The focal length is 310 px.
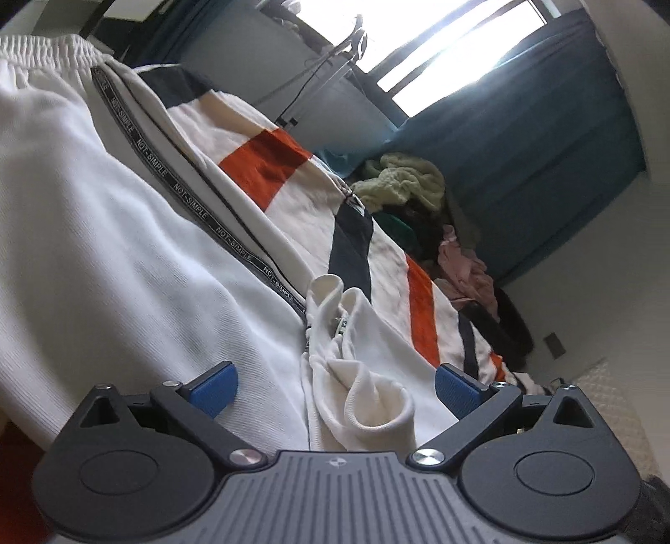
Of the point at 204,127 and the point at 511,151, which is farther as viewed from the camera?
the point at 511,151

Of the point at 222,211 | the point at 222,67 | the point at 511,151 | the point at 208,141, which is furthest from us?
the point at 511,151

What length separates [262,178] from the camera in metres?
0.415

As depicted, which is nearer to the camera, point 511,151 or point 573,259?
point 511,151

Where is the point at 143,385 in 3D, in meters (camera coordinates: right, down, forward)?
(-0.088, 0.042, 0.118)

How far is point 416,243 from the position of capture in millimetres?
1372

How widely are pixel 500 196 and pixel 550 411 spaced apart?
1.990 m

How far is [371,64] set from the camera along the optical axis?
1419 millimetres

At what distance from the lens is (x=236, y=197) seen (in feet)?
0.876

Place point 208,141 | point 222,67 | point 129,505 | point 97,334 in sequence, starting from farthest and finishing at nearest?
point 222,67 → point 208,141 → point 97,334 → point 129,505

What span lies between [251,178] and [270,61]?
1337 mm

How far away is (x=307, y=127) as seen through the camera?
147.2 cm

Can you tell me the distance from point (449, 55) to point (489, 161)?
679 millimetres

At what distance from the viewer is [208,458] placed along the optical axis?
5.7cm

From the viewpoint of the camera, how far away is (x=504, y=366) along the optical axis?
89.5 centimetres

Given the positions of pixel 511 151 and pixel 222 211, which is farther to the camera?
pixel 511 151

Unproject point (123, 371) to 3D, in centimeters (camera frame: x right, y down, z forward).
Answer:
(-9.6, 3.6, 11.3)

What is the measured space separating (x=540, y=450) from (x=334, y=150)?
1.669 m

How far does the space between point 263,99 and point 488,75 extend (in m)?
1.172

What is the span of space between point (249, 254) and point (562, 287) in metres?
2.185

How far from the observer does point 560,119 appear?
1340 millimetres

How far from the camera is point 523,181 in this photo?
163.3cm

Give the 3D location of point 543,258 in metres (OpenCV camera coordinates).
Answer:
(1.521, -0.248, 1.970)
